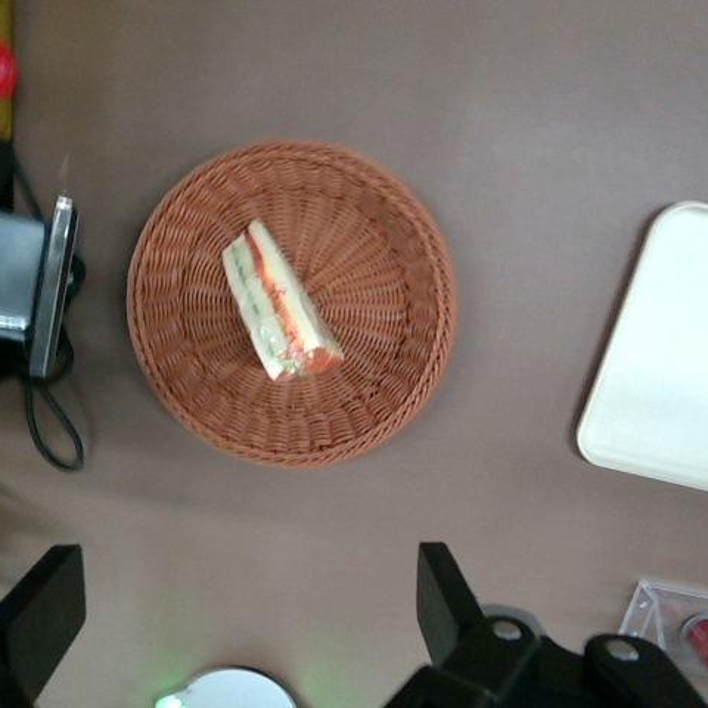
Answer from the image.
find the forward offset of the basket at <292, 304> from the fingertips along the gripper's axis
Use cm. ~30.6 cm
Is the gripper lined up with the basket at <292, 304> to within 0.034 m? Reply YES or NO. NO
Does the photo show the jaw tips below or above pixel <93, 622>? above
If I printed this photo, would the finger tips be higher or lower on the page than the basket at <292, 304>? lower
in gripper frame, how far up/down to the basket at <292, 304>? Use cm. 4.8 cm up
